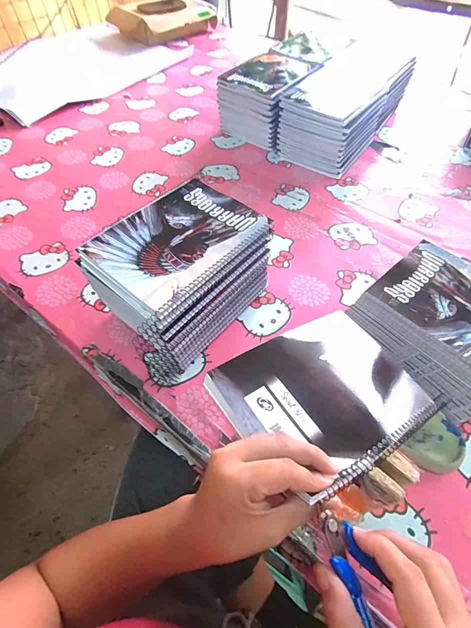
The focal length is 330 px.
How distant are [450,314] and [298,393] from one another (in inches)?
9.36

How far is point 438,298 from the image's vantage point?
1.391 ft

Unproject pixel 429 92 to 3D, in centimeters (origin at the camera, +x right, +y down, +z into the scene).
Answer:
(57.1, -65.2, 97.0)

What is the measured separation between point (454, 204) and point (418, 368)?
43.7cm

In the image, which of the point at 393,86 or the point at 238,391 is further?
the point at 393,86

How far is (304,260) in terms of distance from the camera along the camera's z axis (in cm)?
58.0

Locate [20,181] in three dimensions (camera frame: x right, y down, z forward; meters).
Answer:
(-0.468, -0.287, 0.715)

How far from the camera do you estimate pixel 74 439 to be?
125.9 centimetres

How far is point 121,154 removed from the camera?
77.5 cm

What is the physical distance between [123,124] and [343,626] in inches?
39.70

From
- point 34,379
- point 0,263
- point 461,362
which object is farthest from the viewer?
point 34,379

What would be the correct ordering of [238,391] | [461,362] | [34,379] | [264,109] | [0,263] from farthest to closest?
[34,379]
[264,109]
[0,263]
[461,362]
[238,391]

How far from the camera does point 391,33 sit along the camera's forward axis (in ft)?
4.618

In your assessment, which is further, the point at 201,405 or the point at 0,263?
the point at 0,263

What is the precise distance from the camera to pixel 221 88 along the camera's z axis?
75.1 centimetres

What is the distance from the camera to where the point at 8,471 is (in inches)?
50.18

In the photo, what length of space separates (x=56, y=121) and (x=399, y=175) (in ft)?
2.853

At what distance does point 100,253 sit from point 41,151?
0.573 m

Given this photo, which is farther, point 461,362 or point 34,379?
point 34,379

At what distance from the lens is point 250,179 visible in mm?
718

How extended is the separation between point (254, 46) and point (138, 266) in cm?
133.9

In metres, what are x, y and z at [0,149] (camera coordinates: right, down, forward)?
(-0.569, -0.399, 0.798)

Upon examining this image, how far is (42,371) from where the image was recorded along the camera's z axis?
55.23 inches
